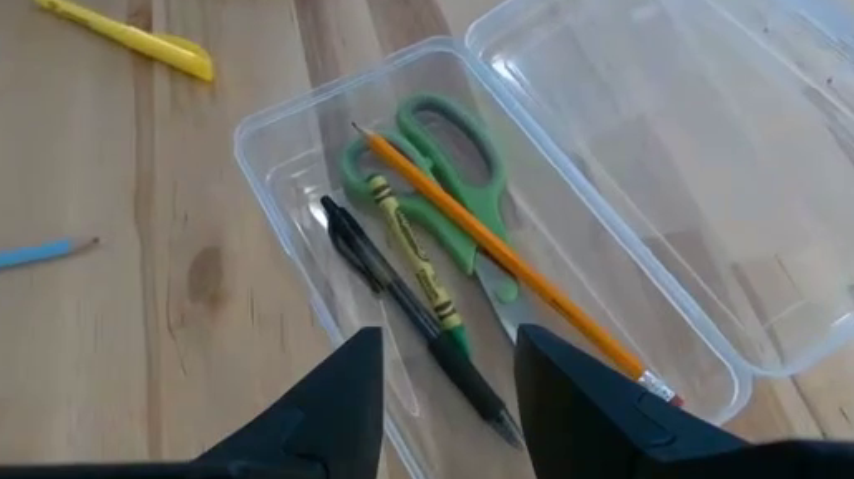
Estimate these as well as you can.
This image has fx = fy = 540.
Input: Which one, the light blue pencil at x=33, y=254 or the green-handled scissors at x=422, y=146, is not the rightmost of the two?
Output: the light blue pencil
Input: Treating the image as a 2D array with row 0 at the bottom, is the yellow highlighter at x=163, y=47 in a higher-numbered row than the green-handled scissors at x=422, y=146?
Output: yes
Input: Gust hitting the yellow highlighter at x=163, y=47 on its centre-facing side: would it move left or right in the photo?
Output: left
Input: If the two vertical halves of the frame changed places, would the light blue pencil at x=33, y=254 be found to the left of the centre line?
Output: no
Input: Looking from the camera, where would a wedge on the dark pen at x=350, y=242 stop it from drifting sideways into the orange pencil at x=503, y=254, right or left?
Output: right
